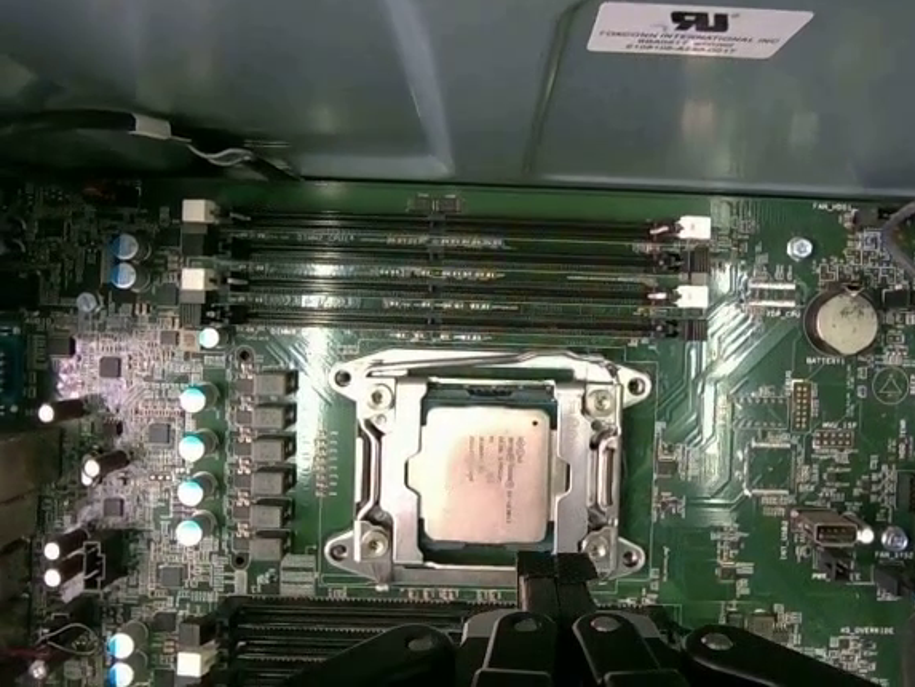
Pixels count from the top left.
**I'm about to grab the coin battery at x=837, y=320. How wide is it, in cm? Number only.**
2.4

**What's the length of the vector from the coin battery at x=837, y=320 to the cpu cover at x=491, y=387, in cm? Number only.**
11.2

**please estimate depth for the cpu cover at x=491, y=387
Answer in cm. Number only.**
20.1

